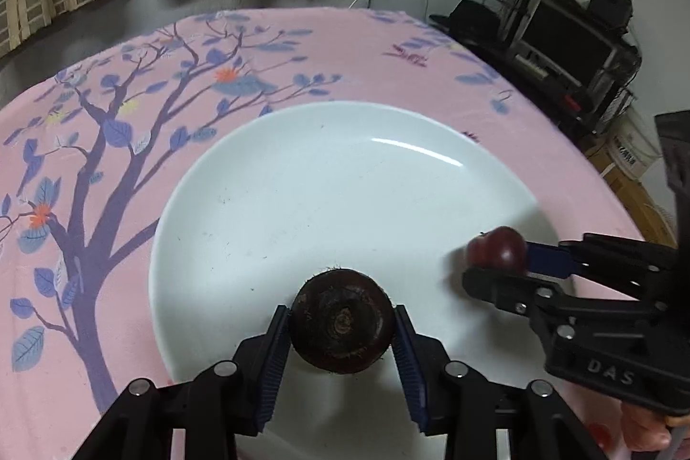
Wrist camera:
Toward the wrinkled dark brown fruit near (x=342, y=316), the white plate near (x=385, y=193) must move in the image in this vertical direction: down.
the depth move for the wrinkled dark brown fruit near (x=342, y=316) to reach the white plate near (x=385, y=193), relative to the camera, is farther
